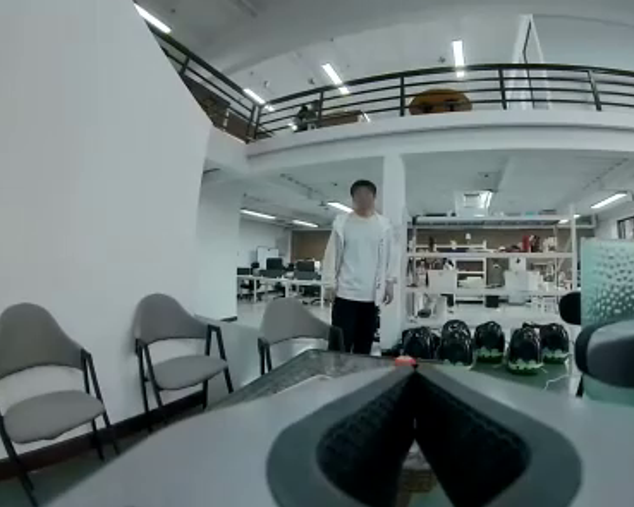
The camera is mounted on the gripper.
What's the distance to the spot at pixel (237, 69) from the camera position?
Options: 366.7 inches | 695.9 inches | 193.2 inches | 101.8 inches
193.2 inches
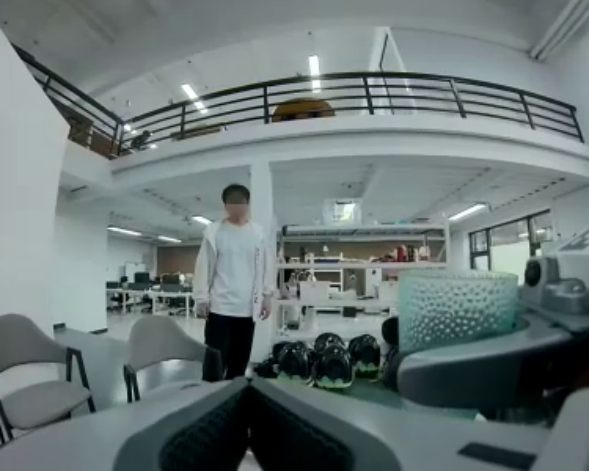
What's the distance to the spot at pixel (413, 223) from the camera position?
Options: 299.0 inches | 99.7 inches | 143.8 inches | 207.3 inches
99.7 inches
